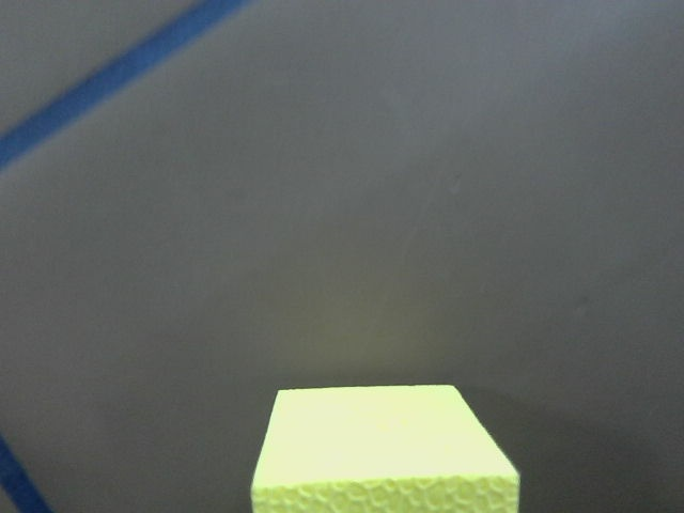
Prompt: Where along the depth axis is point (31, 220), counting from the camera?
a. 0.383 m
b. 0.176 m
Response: b.

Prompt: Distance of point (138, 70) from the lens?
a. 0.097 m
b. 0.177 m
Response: b.

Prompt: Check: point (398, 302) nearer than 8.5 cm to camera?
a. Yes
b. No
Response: b.

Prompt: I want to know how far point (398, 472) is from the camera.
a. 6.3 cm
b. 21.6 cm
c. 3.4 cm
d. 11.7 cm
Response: d.

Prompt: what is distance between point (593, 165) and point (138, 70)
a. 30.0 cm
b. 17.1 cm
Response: b.

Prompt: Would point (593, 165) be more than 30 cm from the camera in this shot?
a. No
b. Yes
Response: a.

